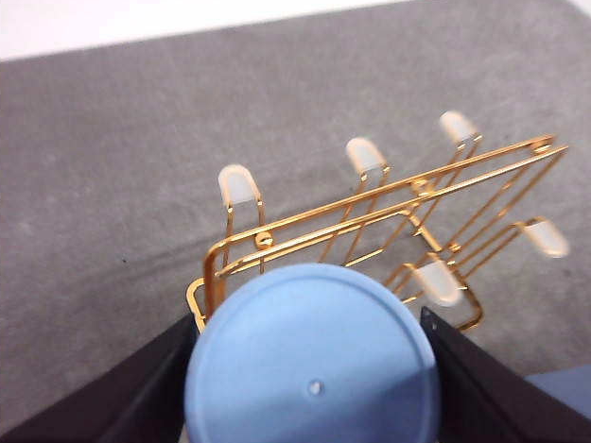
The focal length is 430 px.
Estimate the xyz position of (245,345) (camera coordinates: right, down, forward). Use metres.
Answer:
(-0.010, 0.026, 0.090)

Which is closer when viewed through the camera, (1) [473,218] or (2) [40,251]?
(2) [40,251]

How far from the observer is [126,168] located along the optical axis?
0.423 meters

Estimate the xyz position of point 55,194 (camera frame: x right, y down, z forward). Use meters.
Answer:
(-0.217, -0.025, 0.397)

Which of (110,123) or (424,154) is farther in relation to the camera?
(424,154)

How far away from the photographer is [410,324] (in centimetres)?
9.3

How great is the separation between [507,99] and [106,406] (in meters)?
0.625

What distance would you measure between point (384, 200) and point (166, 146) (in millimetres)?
231

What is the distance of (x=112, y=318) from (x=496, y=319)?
33.0 centimetres

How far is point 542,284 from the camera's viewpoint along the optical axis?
0.417m

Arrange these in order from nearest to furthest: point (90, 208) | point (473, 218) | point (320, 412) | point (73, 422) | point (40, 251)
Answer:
point (73, 422)
point (320, 412)
point (40, 251)
point (90, 208)
point (473, 218)

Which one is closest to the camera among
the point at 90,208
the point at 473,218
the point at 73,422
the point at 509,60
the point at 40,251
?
the point at 73,422

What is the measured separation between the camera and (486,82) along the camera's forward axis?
23.17 inches

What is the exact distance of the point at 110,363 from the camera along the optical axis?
32.4cm

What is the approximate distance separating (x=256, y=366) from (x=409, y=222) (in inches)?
14.58

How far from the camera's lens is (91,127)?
1.458 ft

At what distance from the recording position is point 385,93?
0.544m

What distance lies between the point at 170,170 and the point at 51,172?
0.106 metres

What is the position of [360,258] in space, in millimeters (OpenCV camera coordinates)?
(62, 35, 403)

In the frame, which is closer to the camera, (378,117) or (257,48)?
(378,117)

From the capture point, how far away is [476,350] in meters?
0.087

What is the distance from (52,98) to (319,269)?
1.535ft

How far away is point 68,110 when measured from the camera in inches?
17.85
